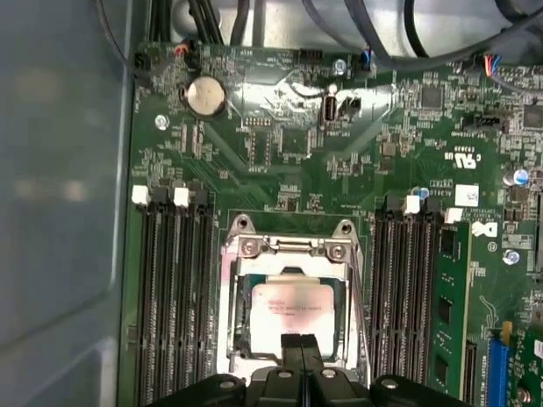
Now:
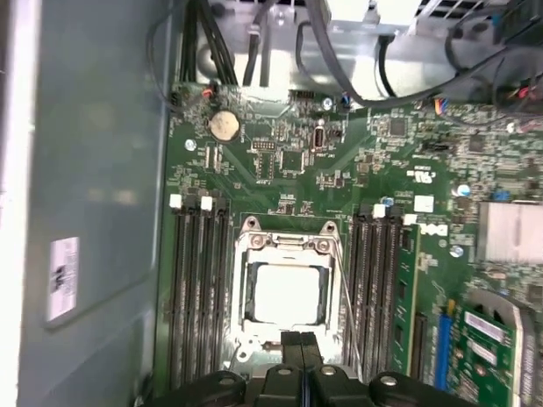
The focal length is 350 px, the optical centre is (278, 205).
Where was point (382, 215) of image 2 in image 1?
[416, 210]
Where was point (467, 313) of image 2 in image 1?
[536, 342]
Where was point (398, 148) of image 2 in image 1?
[432, 124]
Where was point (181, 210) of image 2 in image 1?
[148, 207]
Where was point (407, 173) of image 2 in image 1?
[445, 156]
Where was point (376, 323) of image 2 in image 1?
[408, 352]
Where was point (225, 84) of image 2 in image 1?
[206, 44]
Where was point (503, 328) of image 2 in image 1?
out of view
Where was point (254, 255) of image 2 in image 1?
[247, 265]
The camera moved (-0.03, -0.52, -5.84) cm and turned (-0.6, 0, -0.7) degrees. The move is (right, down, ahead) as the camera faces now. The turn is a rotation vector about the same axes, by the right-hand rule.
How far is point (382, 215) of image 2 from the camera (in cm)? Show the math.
Same point in image 1: (416, 210)
Lens distortion: small
Without the rotation = (416, 210) rotated by (0.6, 0, 0.7) degrees = (416, 208)
Parallax in x = 416 - 382 = 34 px
Pixels from centre = 416 - 278 = 138 px
Depth = (focal length * move right - pixels from centre * move ahead) / parallax = (350 * (-0.03) - 138 * (-5.84)) / 34 = (-10.5 - (-805.92)) / 34 = 795.42 / 34 = 23.4 cm
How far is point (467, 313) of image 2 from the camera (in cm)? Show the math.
Same point in image 1: (536, 342)
Lens distortion: small
Without the rotation = (536, 342) rotated by (0.6, 0, 0.7) degrees = (533, 341)
Parallax in x = 533 - 467 = 66 px
Pixels from centre = 533 - 278 = 255 px
Depth = (focal length * move right - pixels from centre * move ahead) / parallax = (350 * (-0.03) - 255 * (-5.84)) / 66 = (-10.5 - (-1489.2)) / 66 = 1478.7 / 66 = 22.4 cm
